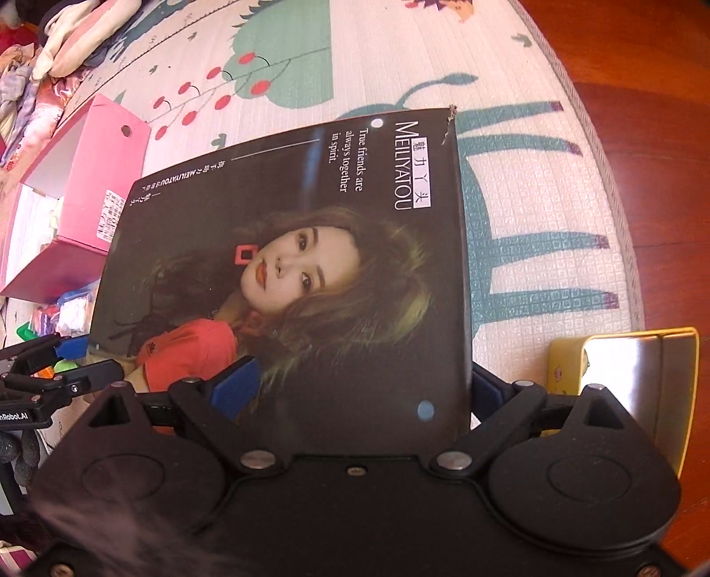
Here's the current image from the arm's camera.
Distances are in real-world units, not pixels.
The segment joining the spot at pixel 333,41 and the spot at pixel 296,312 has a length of 0.333 m.
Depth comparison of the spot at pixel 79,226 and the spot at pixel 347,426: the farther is the spot at pixel 79,226.
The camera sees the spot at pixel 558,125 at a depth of 0.226 m.
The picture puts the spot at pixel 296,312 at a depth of 0.143 m.
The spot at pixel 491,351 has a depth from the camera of 0.216 m.
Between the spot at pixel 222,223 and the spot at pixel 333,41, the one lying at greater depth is the spot at pixel 333,41.
